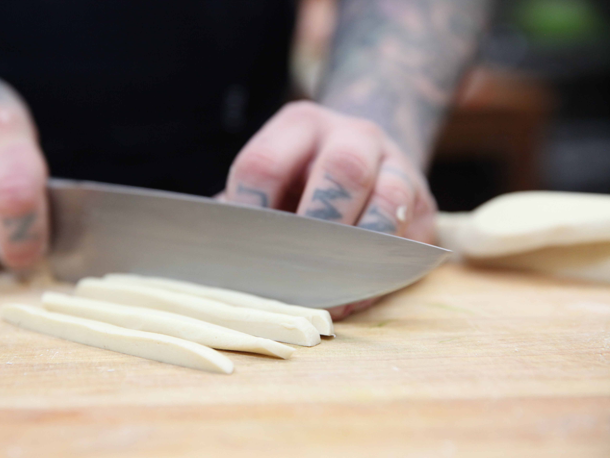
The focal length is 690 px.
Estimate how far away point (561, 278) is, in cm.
37.8
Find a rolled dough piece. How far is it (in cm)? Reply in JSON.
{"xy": [162, 324], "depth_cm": 30.0}
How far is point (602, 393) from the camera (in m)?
0.258
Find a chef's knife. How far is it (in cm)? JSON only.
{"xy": [226, 246], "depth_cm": 33.8}
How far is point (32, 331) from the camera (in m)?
0.321
